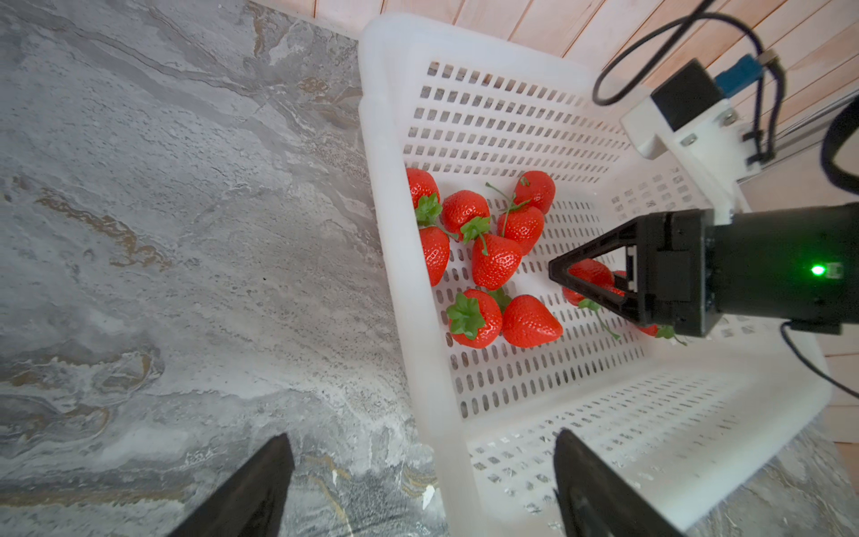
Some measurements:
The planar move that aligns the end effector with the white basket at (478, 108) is 1.6 inches right and 3.5 inches up.
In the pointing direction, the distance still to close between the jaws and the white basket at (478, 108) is 6.9 inches.
